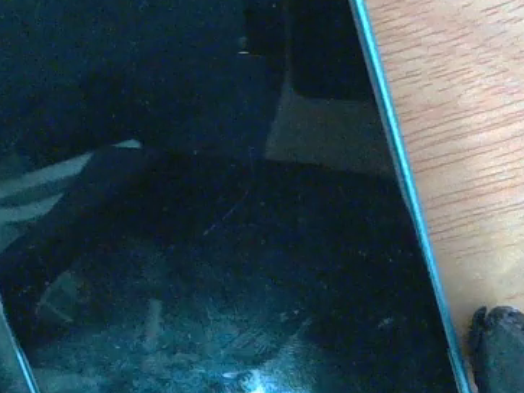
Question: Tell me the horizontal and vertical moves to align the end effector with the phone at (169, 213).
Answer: Needs 0.8 cm to the left and 2.4 cm up to point at the phone.

